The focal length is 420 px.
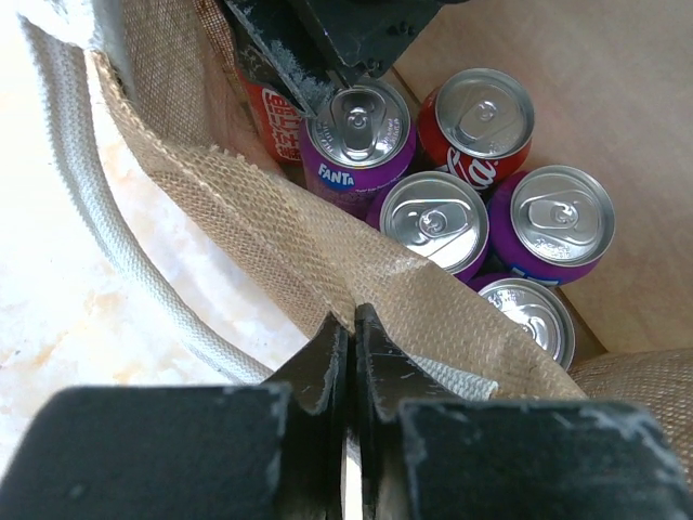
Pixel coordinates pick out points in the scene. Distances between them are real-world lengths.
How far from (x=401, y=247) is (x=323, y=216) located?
35mm

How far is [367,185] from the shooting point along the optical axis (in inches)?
8.73

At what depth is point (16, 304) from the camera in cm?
30.2

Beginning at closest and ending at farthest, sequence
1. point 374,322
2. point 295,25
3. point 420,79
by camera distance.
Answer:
point 374,322 → point 295,25 → point 420,79

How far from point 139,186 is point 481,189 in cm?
25.4

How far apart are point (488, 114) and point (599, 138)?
64 millimetres

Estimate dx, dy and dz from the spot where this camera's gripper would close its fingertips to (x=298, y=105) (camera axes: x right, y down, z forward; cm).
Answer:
(-2.5, -8.7, 3.6)

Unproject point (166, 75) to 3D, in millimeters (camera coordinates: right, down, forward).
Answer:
(-67, -66, 150)

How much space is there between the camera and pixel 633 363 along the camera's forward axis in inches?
9.41

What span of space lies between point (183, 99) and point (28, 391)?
0.255 metres

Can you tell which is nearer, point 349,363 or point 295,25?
point 349,363

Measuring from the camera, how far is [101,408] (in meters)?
0.033

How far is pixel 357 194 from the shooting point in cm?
22.7

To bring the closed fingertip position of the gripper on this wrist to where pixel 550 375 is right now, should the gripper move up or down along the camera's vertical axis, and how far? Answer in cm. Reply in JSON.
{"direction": "down", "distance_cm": 2.1}

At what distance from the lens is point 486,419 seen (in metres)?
0.032

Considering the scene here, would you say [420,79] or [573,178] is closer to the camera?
[573,178]

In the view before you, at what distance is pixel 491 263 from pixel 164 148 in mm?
169

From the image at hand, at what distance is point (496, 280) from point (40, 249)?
0.320m

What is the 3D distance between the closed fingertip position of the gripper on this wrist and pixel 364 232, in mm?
31

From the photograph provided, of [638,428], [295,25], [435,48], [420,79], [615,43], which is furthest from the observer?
[420,79]

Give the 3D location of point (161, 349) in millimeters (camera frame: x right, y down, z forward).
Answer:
(-135, 63, 299)

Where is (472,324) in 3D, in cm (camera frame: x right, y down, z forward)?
(4.4, 2.3, 15.3)

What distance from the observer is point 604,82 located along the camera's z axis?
211mm

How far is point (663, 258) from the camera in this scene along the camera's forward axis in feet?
0.754

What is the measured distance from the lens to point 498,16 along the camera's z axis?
0.779ft

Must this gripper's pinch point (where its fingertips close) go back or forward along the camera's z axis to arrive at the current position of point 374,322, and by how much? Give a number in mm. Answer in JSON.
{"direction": "back", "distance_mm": 26}

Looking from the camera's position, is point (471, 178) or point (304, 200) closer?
point (304, 200)
